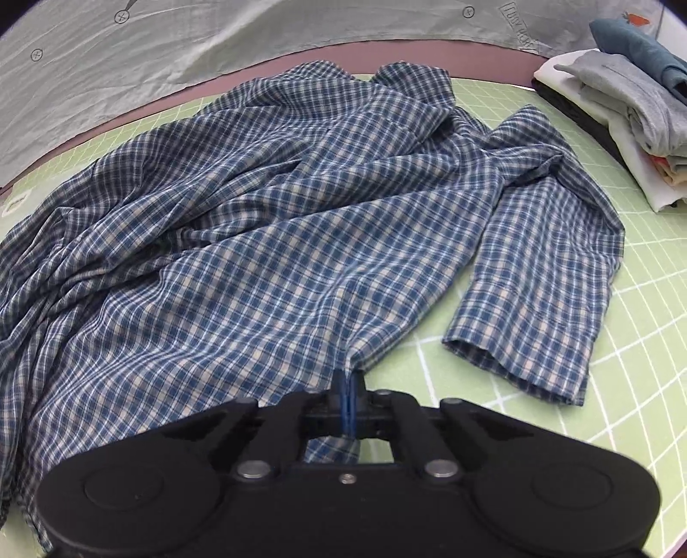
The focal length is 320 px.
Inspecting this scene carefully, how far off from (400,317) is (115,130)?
565 millimetres

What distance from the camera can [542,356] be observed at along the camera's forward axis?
0.540ft

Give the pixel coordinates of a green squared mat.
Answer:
(624, 379)

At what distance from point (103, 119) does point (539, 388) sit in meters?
0.703

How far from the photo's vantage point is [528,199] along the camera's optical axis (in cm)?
22.6

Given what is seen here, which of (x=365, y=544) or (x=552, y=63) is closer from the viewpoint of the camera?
(x=365, y=544)

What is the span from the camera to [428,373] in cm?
16.7

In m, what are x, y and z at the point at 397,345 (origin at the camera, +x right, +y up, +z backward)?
(0.027, -0.026, -0.178)

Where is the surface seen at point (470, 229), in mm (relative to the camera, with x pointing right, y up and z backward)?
(84, 48, -211)

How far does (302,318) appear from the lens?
0.177 meters

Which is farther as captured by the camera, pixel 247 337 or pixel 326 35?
pixel 326 35

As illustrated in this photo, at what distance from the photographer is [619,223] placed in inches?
8.39

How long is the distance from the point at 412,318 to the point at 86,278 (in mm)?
217

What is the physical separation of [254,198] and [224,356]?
102 mm

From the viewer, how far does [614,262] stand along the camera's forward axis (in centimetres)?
20.5

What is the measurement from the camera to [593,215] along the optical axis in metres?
0.230

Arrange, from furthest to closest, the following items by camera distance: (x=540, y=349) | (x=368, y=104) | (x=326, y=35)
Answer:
(x=326, y=35)
(x=368, y=104)
(x=540, y=349)

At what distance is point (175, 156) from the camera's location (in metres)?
0.252
